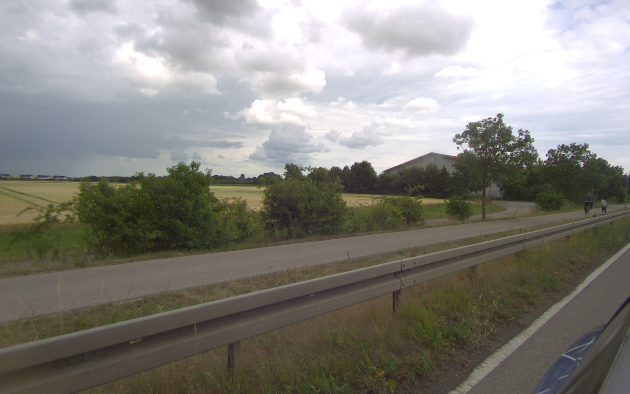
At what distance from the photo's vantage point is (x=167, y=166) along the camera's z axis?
360 inches

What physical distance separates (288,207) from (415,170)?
57857 millimetres

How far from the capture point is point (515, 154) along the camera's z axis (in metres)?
20.9

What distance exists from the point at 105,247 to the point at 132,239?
0.64 meters

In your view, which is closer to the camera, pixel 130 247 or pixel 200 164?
pixel 130 247

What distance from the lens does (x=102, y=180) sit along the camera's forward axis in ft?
28.1

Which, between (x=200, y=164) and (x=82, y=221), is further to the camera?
(x=200, y=164)

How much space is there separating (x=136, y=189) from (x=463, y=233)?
11244 mm

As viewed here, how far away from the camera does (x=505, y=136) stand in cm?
1992

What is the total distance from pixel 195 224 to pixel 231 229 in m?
1.31

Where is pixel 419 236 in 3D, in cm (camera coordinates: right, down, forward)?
(384, 146, 1148)

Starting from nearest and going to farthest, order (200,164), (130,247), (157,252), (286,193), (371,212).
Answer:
1. (157,252)
2. (130,247)
3. (200,164)
4. (286,193)
5. (371,212)

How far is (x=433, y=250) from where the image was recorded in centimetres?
876

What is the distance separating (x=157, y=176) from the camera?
9441mm

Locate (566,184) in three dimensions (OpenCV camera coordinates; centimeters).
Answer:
(3511, -120, 4478)

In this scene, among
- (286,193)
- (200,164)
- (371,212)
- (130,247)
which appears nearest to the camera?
(130,247)

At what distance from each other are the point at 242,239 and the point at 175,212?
206 cm

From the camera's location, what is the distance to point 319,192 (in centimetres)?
1248

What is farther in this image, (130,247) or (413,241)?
(413,241)

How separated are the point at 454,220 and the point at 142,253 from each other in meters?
14.6

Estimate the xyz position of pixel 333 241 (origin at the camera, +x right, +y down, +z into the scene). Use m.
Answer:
(0.71, 1.43, 9.99)

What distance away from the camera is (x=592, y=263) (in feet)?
22.4

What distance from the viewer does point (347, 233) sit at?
11.7 m
